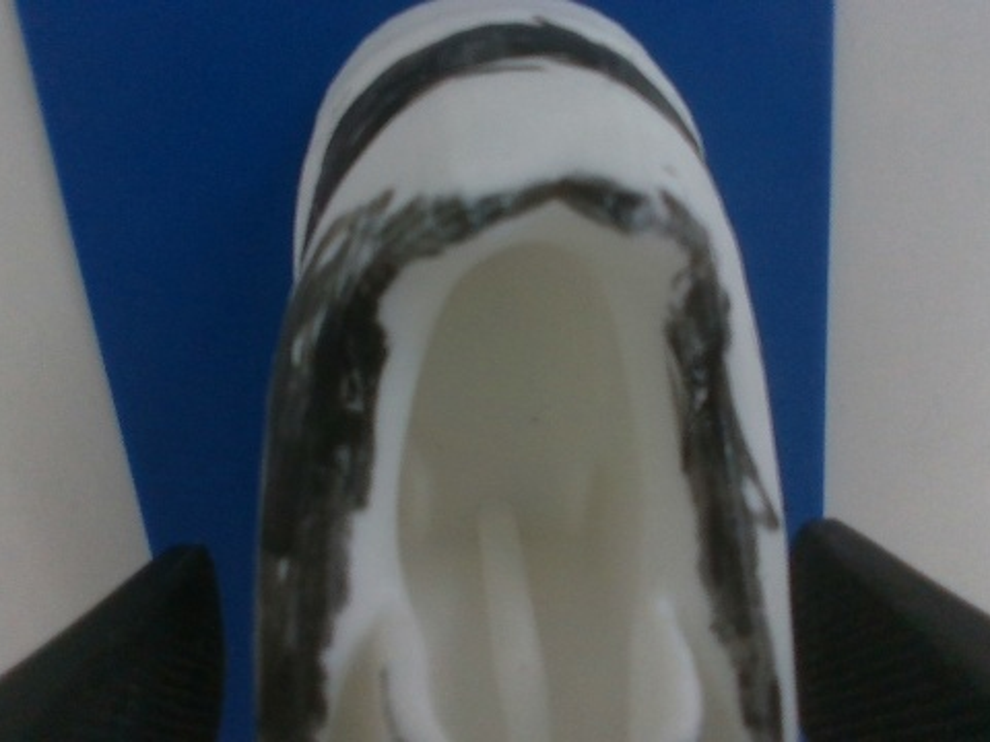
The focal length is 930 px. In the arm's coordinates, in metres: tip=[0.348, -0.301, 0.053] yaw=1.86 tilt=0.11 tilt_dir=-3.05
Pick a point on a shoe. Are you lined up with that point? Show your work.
Shoe: at (520, 495)
Spot straight below the gripper: (496, 501)
Offset right in the picture ≈ 0.000 m
Offset up in the picture ≈ 0.026 m
Picture right, in the arm's axes = (cos(yaw), sin(yaw)) = (cos(1.86), sin(1.86)) = (-0.285, 0.958)
Picture up, in the arm's axes = (-sin(yaw), cos(yaw)) = (-0.958, -0.285)
Move = offset right · picture right + offset up · picture up = 0.000 · (-0.285, 0.958) + 0.026 · (-0.958, -0.285) = (-0.025, -0.007) m
Goal = tip + move = (0.348, -0.301) + (-0.025, -0.007) = (0.323, -0.308) m
Length of the move = √((-0.025)² + (-0.007)²) = 0.026 m
Lined up (within 0.02 m)? 0.026 ≥ 0.02, so no
